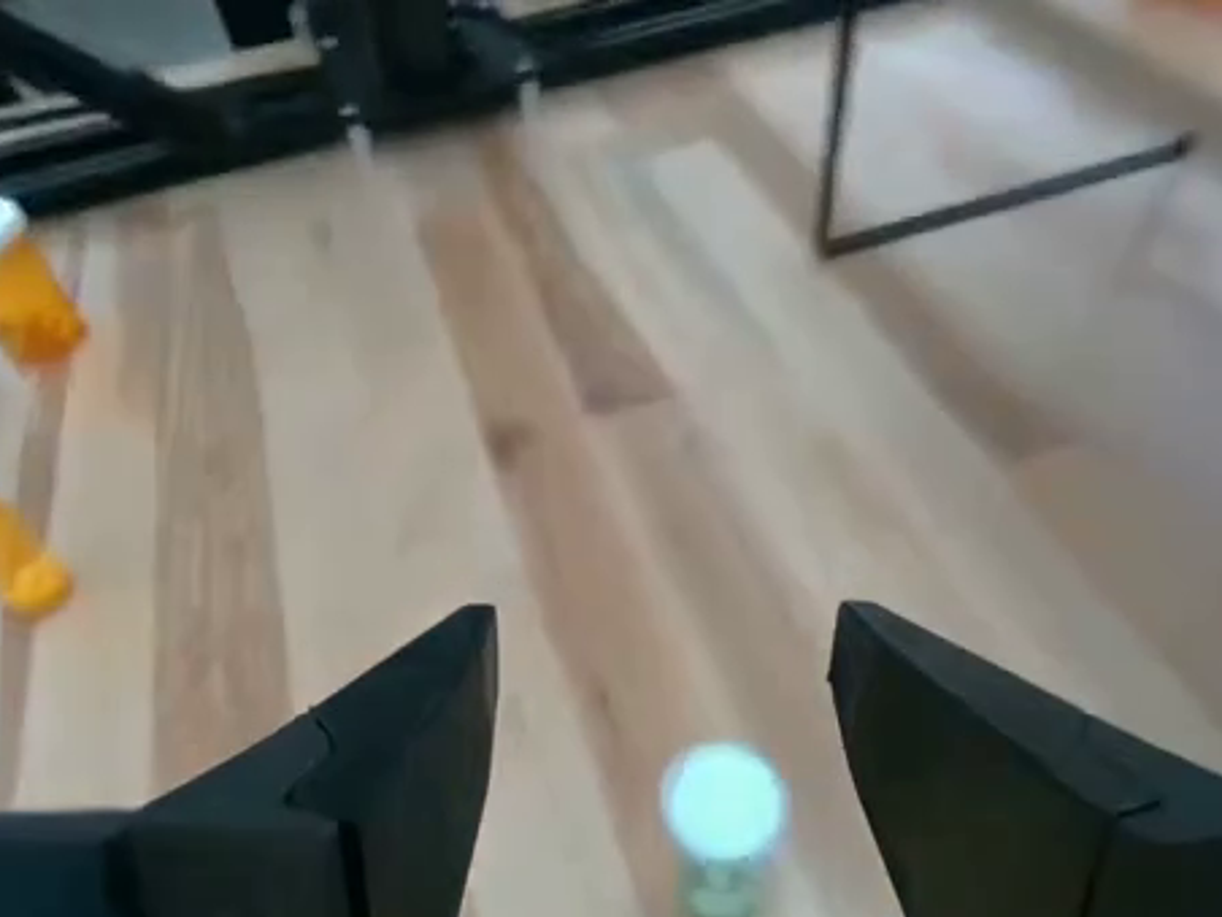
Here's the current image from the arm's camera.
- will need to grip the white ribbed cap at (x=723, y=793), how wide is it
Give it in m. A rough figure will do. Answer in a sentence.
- A gripper closing on the white ribbed cap at (x=723, y=793) needs an opening of about 0.03 meters.
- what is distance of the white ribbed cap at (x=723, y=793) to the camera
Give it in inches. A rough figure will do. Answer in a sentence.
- The range from the camera to the white ribbed cap at (x=723, y=793) is 8 inches.
